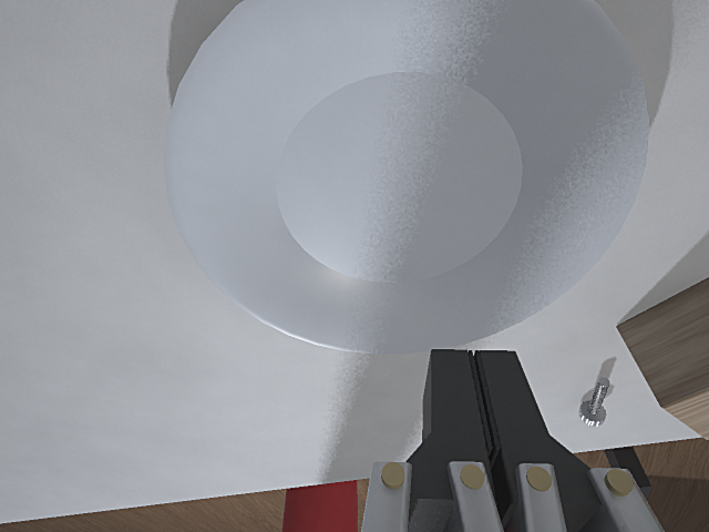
> By how much should the gripper move forward to bring its tips level with the bolt?
A) 37 millimeters B) 76 millimeters
B
> right shift needed to reach the plate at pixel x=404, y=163?
A) Yes B) No
B
> How far does the TCP still need to travel forward to reach the level of the plate?
A) 128 millimeters B) 222 millimeters C) 385 millimeters D) 73 millimeters
D
> How far is the spot at pixel x=52, y=30 from the end of the gripper fingers?
A) 64 millimeters B) 100 millimeters C) 248 millimeters D) 158 millimeters
D
> Measure the gap from the fingertips to the spot at pixel x=522, y=221.
A) 41 millimeters B) 81 millimeters
B
